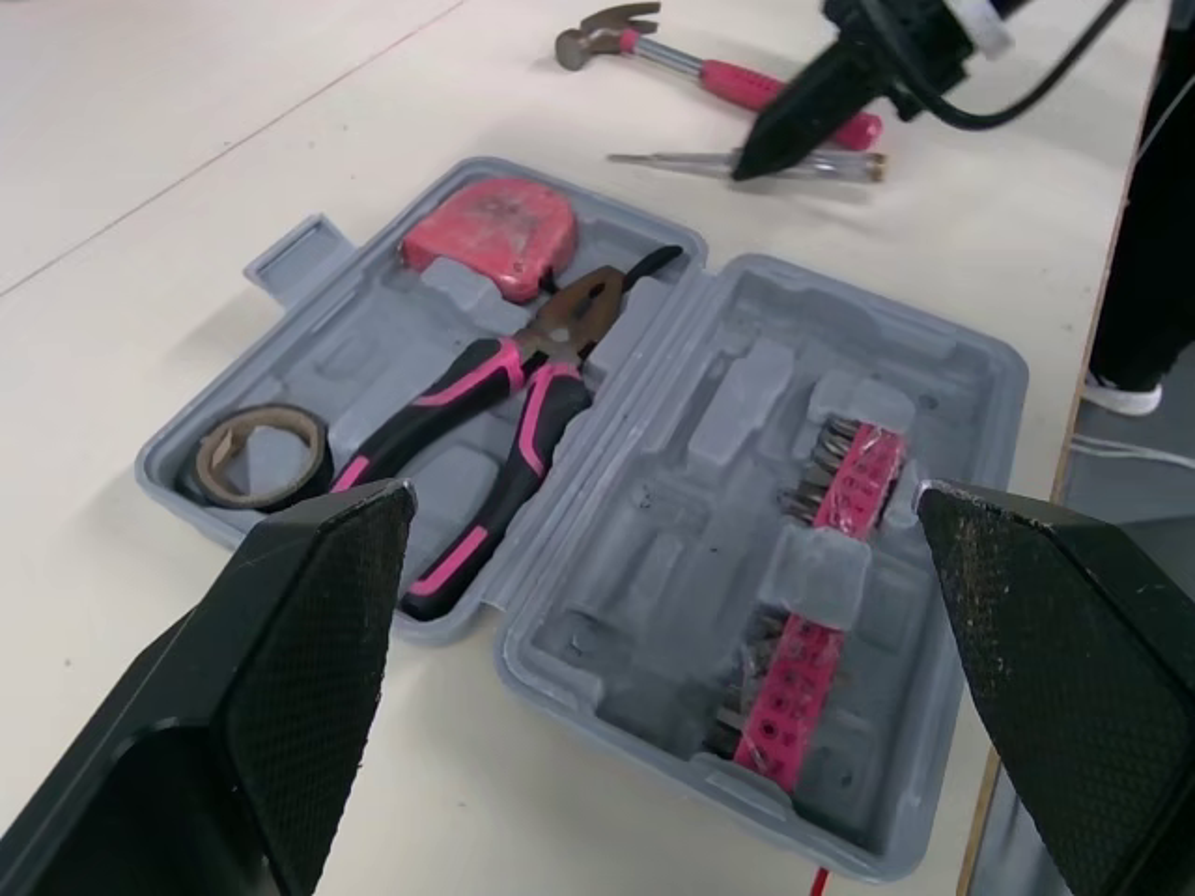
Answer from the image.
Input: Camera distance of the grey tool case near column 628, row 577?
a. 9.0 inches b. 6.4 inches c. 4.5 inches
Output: a
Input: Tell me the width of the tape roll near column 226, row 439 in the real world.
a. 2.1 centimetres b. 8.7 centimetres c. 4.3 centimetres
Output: c
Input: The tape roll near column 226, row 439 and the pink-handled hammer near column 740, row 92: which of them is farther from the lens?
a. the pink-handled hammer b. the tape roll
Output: a
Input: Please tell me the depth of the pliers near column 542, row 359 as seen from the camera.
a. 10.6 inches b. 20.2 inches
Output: a
